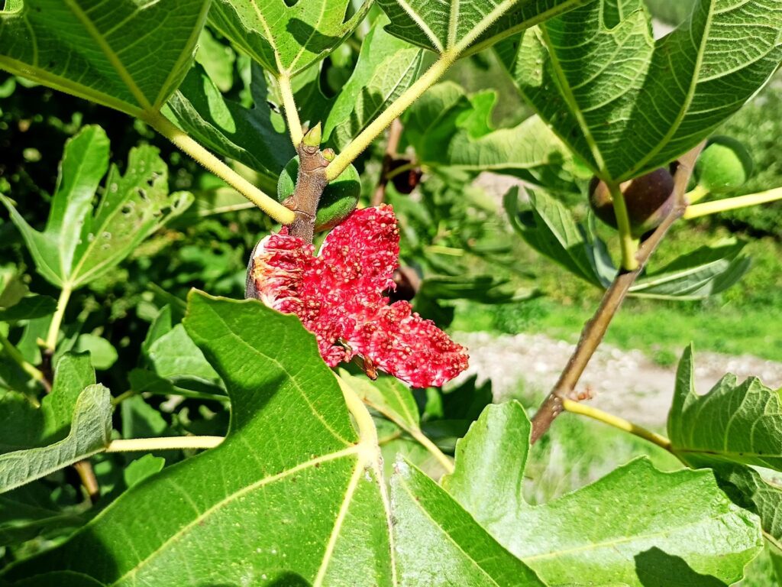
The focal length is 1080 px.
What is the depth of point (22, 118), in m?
0.74
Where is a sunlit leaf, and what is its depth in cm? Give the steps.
Position in the image: (483, 144)
Endpoints: (405, 111), (580, 173)
Size in pixels = sqrt((580 - 405)^2 + (173 - 111)^2) = 186 px
Physical size ≈ 10.5 cm
Distance = focal length * physical size / size in pixels = 1080 * 10.5 / 186 = 61.0 cm
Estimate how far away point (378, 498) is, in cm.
36.0
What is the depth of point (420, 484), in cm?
35.0
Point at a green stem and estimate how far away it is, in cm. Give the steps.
Position in the image: (218, 167)
Endpoints: (144, 113), (292, 222)
Size in pixels = sqrt((292 - 144)^2 + (222 - 113)^2) = 184 px
Physical size ≈ 6.1 cm
Distance = focal length * physical size / size in pixels = 1080 * 6.1 / 184 = 35.8 cm
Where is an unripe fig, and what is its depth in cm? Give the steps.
Position in the image: (637, 200)
Endpoints: (590, 205), (672, 196)
Size in pixels = sqrt((672 - 590)^2 + (205 - 196)^2) = 82 px
Physical size ≈ 3.6 cm
Distance = focal length * physical size / size in pixels = 1080 * 3.6 / 82 = 47.4 cm
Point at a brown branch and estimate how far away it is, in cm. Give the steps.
Position in the image: (610, 306)
Endpoints: (532, 442), (702, 144)
Size in pixels = sqrt((702 - 532)^2 + (442 - 144)^2) = 343 px
Physical size ≈ 15.2 cm
Distance = focal length * physical size / size in pixels = 1080 * 15.2 / 343 = 47.9 cm
